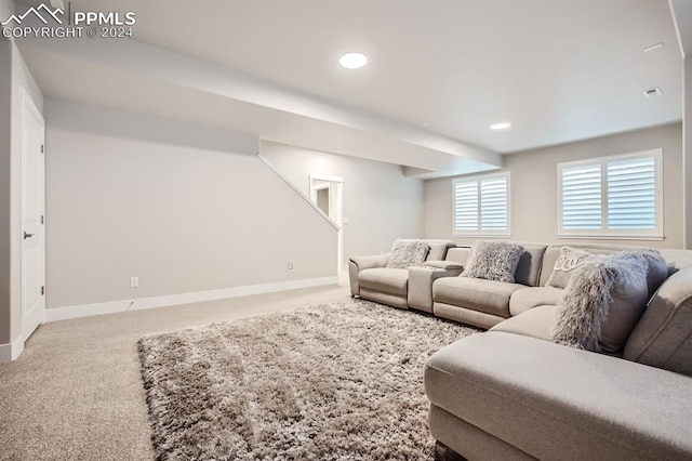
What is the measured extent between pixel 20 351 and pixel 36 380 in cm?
68

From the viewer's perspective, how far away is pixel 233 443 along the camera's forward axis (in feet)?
4.43

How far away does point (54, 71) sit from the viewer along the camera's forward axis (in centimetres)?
274

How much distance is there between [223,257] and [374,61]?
3092 millimetres

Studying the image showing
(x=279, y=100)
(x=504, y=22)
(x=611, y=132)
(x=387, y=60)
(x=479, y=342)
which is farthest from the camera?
(x=611, y=132)

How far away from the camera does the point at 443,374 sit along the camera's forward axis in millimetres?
1188

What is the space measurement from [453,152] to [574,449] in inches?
213

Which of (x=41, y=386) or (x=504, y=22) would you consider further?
(x=504, y=22)

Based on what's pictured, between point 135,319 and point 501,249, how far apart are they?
379cm

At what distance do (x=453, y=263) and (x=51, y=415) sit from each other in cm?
339

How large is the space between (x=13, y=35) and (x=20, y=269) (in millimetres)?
1703

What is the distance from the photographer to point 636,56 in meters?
2.97

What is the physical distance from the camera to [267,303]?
3.98m

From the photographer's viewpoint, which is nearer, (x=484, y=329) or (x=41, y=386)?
(x=41, y=386)

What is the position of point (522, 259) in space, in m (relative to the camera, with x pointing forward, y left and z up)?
(3.16, -1.75, -0.28)

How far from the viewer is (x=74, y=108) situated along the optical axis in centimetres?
342

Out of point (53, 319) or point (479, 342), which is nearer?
point (479, 342)

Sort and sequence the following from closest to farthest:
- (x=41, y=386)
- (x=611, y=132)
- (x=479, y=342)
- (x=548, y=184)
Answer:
(x=479, y=342)
(x=41, y=386)
(x=611, y=132)
(x=548, y=184)

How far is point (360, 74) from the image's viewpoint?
3299mm

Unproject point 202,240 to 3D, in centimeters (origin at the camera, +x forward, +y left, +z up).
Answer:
(423, 189, -14)

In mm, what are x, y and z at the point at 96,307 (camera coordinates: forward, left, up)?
(3516, 2740, -850)

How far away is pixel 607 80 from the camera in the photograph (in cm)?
344

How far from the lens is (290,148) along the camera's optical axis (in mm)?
6227
